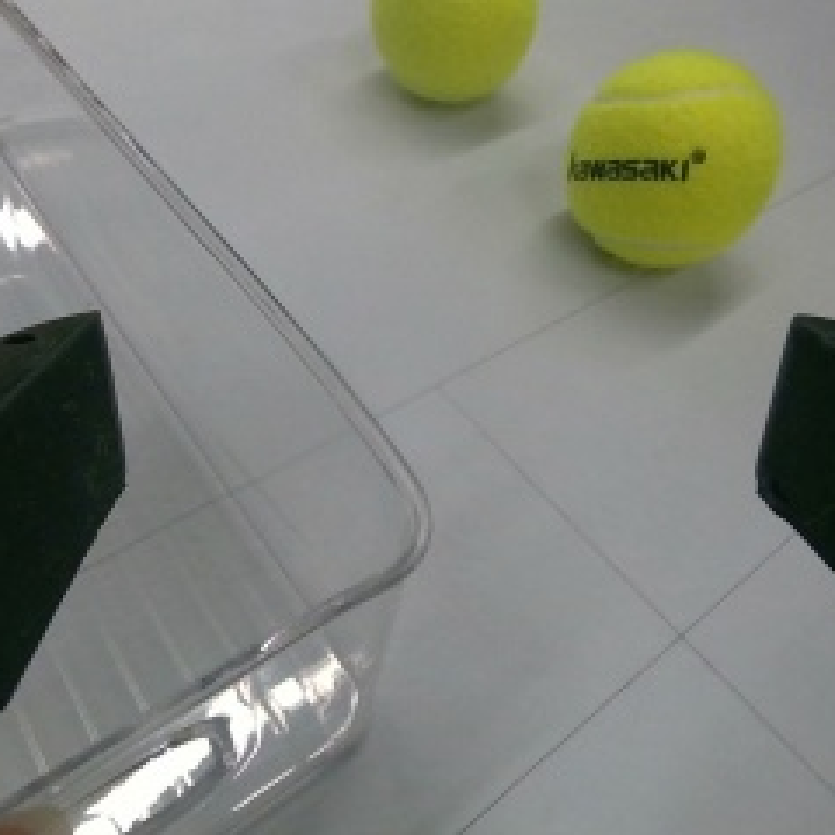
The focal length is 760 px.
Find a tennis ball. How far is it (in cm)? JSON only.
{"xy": [676, 130], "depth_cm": 21.5}
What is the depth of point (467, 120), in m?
0.308
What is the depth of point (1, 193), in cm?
24.8
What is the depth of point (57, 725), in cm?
14.9
